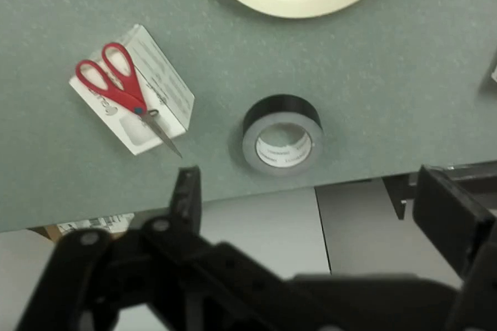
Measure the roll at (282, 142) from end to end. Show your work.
Real span ≈ 12.2 cm
Edge pixels: (282, 94), (282, 176)
Apparent span = 176 − 94 = 82 px
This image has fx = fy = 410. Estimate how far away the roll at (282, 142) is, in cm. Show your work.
Depth = focal length × real span / apparent span = 410 × 12.2 / 82 = 61.0 cm
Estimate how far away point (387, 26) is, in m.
0.522
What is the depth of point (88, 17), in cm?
54.1
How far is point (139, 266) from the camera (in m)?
0.112
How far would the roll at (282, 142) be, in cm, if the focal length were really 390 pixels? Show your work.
Depth = focal length × real span / apparent span = 390 × 12.2 / 82 = 58.0 cm
